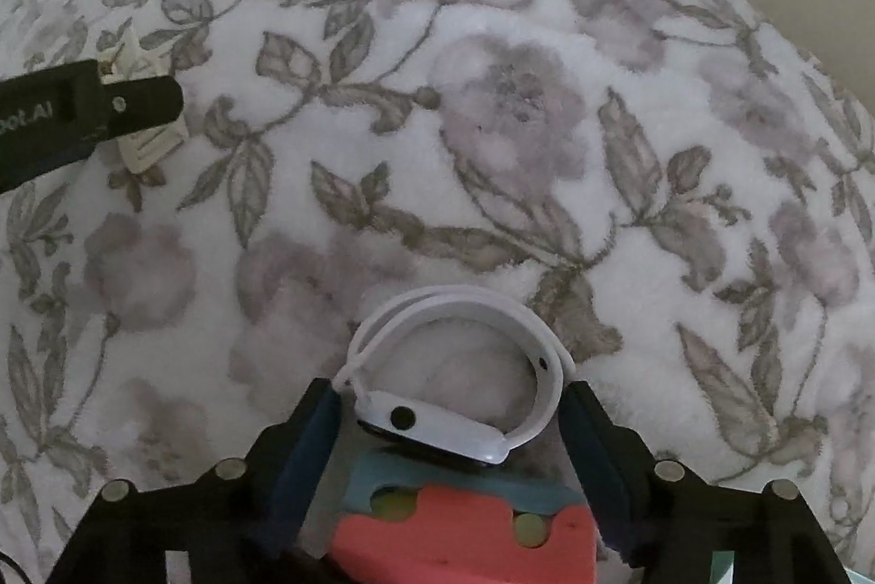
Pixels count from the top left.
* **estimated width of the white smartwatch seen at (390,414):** 2.4 inches
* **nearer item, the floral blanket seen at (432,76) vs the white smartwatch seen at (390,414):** the white smartwatch
